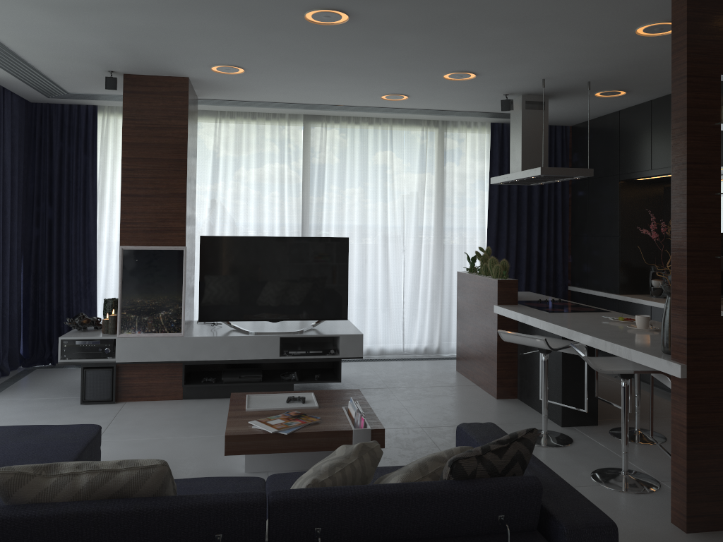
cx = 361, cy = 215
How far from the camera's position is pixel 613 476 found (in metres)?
3.41

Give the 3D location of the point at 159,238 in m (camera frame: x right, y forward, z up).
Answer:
(-1.59, 4.89, -0.18)

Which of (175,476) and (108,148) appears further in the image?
(108,148)

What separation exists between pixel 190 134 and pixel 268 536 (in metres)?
3.89

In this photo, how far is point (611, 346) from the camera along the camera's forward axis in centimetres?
338

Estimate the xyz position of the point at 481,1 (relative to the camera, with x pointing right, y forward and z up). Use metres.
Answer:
(0.63, 3.25, 1.11)

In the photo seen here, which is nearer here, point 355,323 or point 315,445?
point 315,445

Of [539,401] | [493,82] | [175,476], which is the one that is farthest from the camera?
[493,82]

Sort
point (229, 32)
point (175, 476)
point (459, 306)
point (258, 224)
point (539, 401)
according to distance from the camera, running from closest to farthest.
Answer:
point (175, 476)
point (229, 32)
point (539, 401)
point (459, 306)
point (258, 224)

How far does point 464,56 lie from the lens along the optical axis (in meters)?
4.28

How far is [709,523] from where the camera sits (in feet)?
9.32

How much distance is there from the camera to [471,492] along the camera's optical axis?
72.0 inches

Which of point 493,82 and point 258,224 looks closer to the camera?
point 493,82

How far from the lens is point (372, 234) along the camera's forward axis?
6707mm

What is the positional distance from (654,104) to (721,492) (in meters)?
3.61

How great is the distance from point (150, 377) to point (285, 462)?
184 centimetres

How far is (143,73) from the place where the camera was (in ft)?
16.0

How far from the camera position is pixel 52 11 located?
348 centimetres

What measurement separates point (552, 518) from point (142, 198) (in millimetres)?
3910

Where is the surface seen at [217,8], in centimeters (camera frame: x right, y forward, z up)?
(-78, 339, 113)

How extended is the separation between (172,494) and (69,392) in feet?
12.3

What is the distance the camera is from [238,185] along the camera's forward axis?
6.46 m

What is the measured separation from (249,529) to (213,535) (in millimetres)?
98
